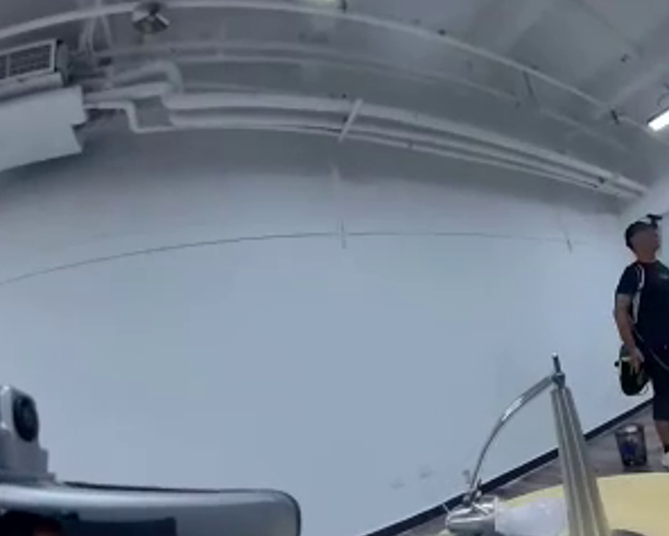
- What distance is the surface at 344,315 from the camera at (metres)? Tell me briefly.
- About 2.59 meters from the camera.
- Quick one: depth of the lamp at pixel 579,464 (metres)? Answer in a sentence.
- It's about 0.22 meters away.
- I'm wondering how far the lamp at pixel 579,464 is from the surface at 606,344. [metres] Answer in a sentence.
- The distance is about 3.95 meters.
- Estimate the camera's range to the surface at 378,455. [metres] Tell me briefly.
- Roughly 2.18 meters.
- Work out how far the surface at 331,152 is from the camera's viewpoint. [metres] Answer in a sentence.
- It's 3.17 meters away.
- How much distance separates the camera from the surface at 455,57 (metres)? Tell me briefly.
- Close to 3.16 meters.
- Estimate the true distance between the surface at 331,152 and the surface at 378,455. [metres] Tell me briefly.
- Best guess: 2.53 meters.
